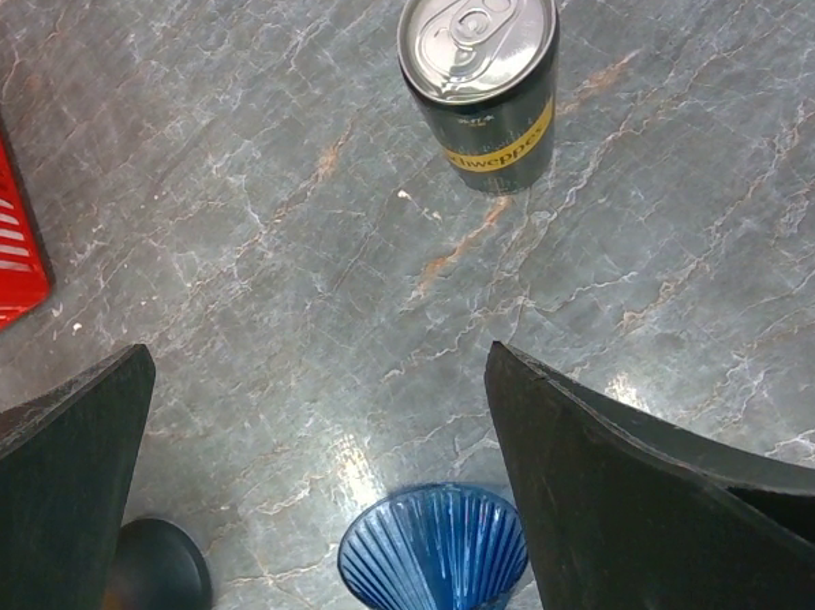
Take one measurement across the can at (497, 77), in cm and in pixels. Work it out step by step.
Physical size ≈ 5.3 cm
Opposite edges: (404, 77), (554, 77)
Size in pixels = 554 - 404 = 150 px
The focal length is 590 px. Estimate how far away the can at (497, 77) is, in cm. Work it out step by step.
Distance from the camera = focal length · physical size / size in pixels = 590 · 5.3 / 150 = 20.8 cm
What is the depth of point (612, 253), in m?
0.314
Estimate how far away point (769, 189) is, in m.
0.289
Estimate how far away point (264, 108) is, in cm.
40.3
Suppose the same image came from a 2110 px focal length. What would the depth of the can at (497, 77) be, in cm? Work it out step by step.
Distance from the camera = focal length · physical size / size in pixels = 2110 · 5.3 / 150 = 74.6 cm
